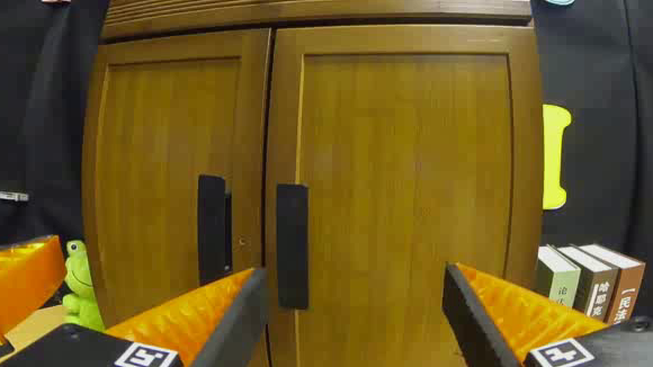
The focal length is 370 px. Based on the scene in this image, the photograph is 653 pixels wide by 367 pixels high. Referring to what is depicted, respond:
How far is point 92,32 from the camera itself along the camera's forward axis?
0.852 m

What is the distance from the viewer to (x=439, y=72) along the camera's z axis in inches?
12.55

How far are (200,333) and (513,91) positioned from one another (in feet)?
1.085

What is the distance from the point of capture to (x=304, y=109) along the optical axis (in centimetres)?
35.3

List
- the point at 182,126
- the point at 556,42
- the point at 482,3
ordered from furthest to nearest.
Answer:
1. the point at 556,42
2. the point at 182,126
3. the point at 482,3

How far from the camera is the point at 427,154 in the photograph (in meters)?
0.329

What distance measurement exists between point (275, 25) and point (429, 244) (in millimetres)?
308

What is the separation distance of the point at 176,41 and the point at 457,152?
35.2 cm

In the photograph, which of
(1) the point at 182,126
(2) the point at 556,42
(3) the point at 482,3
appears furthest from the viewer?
(2) the point at 556,42

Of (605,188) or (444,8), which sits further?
(605,188)

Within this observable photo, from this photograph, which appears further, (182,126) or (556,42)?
(556,42)

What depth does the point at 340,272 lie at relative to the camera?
359 mm

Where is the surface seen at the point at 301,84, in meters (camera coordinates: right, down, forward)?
(-0.026, -0.112, 0.350)

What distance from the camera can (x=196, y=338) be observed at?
0.336ft

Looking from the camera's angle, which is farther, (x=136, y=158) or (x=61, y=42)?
(x=61, y=42)

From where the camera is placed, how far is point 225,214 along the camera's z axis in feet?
1.186

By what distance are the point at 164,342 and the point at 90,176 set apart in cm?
41.8

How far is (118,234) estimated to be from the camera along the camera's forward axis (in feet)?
1.369

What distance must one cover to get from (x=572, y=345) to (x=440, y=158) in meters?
0.269

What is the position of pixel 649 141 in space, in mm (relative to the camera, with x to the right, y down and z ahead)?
(891, -68, 705)

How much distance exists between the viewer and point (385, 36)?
1.071 feet

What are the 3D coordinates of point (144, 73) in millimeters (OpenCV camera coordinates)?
(-232, -143, 392)

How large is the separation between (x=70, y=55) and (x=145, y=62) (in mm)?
796
